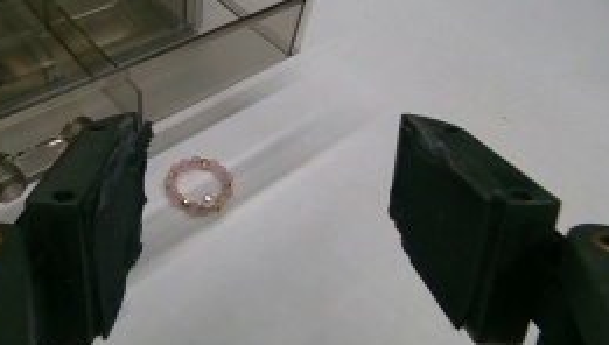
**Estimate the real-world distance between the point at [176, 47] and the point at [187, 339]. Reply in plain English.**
Straight-line distance, the point at [176, 47] to the point at [187, 339]: 0.090 m.

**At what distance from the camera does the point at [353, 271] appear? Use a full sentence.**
The point at [353, 271] is at a depth of 0.182 m.

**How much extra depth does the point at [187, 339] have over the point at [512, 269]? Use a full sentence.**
Measured from the camera, the point at [187, 339] sits behind the point at [512, 269] by 0.075 m.

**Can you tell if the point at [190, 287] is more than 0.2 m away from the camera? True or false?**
false

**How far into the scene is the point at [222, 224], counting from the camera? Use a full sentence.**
The point at [222, 224] lies at roughly 0.184 m from the camera.

